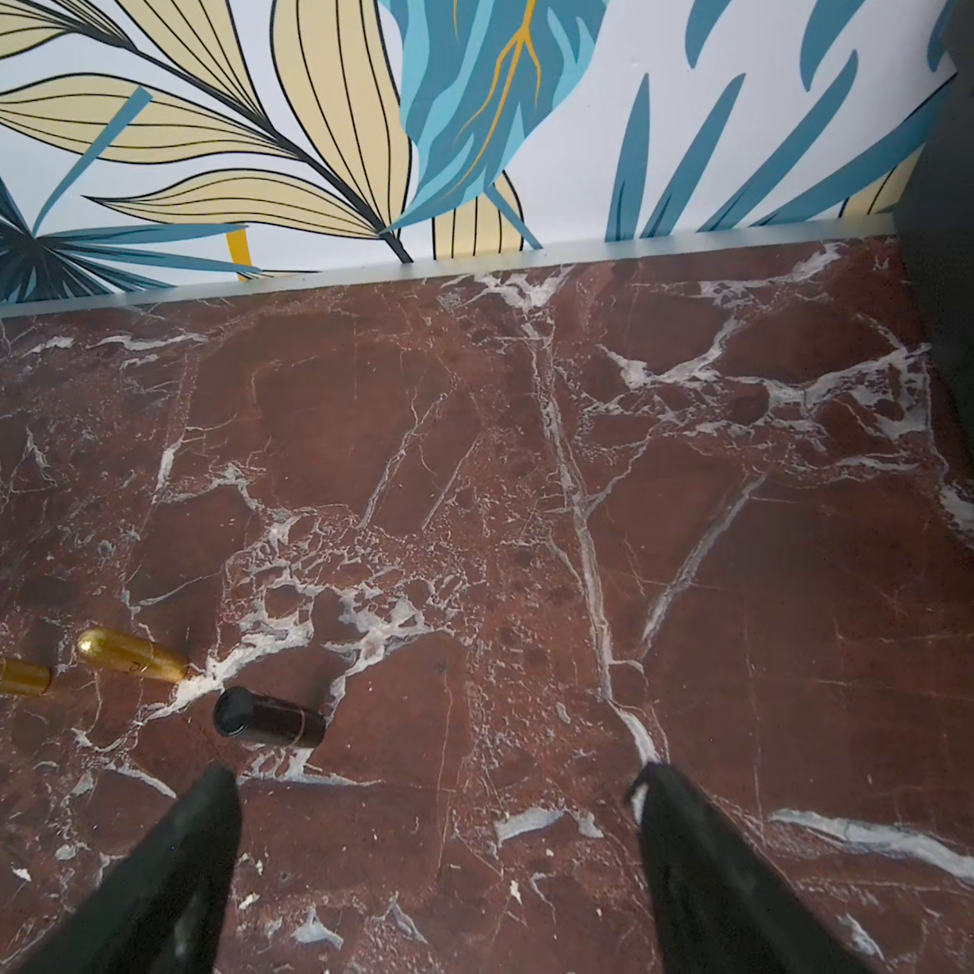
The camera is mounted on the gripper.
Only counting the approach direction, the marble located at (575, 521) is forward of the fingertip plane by 21.9 cm.
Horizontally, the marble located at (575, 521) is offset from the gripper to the right.
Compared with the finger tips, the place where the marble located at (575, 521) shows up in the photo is higher.
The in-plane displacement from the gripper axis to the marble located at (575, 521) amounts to 8.1 cm to the right and 7.8 cm down.
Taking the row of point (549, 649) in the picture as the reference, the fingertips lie below it.
